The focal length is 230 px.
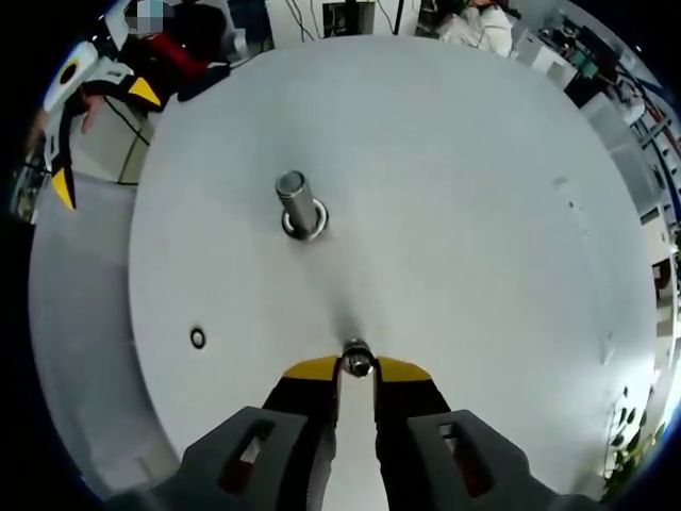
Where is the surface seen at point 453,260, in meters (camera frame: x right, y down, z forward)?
(0.089, -0.001, 0.176)

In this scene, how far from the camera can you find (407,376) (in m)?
0.084

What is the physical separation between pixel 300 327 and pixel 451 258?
0.135 meters

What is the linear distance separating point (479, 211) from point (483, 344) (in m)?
0.123

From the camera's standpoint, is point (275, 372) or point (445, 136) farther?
point (445, 136)

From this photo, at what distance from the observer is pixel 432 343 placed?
0.524 feet

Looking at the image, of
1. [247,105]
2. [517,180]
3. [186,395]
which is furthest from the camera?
[247,105]

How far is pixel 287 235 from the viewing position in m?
0.169

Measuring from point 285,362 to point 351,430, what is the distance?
7.7cm

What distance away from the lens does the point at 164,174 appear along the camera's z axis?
0.206m

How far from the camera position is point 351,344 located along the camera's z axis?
0.527 ft

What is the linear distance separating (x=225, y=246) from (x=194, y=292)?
52mm

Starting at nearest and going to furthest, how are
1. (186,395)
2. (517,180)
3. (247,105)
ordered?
(186,395) → (517,180) → (247,105)

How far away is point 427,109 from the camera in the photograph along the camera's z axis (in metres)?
0.225

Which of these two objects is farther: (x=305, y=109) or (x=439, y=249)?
(x=305, y=109)

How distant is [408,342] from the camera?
16.1cm

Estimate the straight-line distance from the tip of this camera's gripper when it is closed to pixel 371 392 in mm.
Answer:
48

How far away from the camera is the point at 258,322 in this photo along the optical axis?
0.539 ft

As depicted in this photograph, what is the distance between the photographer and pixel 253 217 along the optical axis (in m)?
0.186

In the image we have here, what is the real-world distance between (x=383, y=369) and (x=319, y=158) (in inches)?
7.46

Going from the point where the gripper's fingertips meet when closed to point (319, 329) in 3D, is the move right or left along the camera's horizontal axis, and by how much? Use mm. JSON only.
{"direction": "left", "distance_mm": 25}

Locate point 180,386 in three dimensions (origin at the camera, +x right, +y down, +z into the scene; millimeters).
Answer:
(-161, 121, 146)

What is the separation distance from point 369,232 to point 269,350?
0.124 metres

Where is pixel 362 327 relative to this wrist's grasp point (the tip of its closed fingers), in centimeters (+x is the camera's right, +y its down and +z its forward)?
(0.6, -1.2, 3.8)

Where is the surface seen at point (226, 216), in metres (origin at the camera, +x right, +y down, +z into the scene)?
(-0.114, -0.042, 0.187)

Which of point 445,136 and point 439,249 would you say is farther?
point 445,136

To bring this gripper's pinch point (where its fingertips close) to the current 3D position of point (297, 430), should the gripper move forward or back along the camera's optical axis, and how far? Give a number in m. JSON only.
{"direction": "back", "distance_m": 0.075}
